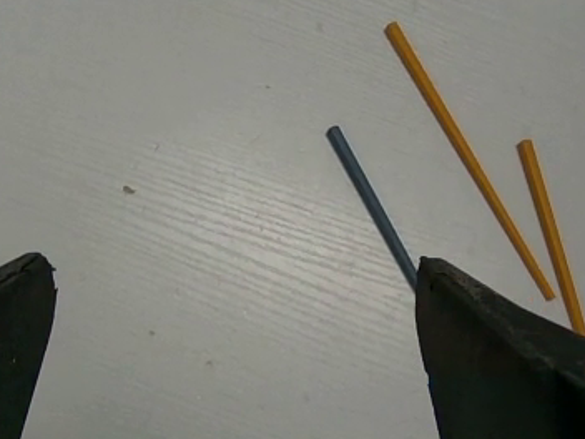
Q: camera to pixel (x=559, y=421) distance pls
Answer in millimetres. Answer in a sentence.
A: The distance between the lens and pixel (x=559, y=421) is 79 mm.
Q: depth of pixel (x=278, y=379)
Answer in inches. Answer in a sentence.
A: From the lens, pixel (x=278, y=379) is about 13.8 in away.
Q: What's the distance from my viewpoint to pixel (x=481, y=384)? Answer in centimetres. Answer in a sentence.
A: Seen from the camera, pixel (x=481, y=384) lies at a depth of 10.7 cm.
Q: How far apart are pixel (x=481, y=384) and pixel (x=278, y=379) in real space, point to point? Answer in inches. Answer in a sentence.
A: Pixel (x=481, y=384) and pixel (x=278, y=379) sit about 10.0 in from each other.
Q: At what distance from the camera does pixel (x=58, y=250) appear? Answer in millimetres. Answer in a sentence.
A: The depth of pixel (x=58, y=250) is 348 mm.
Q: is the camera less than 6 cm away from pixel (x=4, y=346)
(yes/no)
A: no
